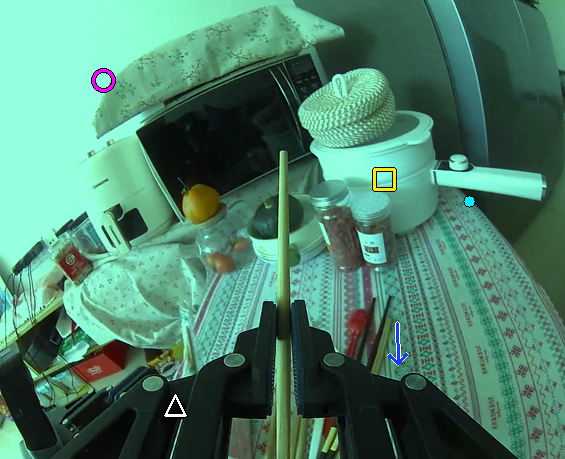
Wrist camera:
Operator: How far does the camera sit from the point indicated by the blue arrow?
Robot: 26.7 cm, roughly.
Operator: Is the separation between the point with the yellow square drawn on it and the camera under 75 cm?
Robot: yes
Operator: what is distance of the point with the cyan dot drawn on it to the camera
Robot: Around 43.7 cm.
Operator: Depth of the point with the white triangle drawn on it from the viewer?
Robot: 6.0 cm.
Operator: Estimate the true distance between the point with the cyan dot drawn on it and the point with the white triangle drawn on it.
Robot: Looks like 58.2 cm.
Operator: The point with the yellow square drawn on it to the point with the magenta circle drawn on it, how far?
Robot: I'd say 96.5 cm.
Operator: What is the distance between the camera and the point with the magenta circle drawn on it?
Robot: 62.7 cm.
